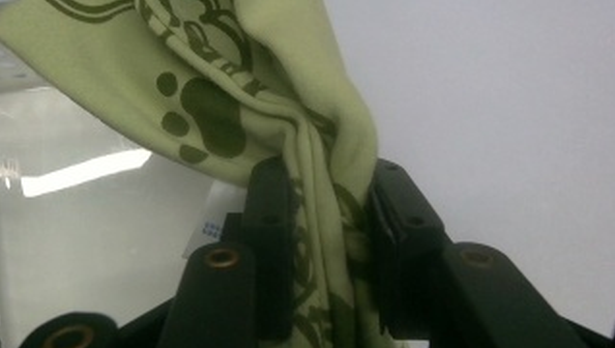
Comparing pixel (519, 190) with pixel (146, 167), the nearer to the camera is pixel (146, 167).
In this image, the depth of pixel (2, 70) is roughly 23.1 centimeters.
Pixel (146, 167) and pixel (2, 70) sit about 9.8 centimeters from each other.
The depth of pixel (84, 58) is 9.9 centimeters.
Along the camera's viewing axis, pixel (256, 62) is 11.0 centimeters out.
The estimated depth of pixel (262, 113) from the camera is 10.1 centimeters.
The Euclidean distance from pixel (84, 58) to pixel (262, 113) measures 4.6 centimeters.
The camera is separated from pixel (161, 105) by 10.8 centimeters.
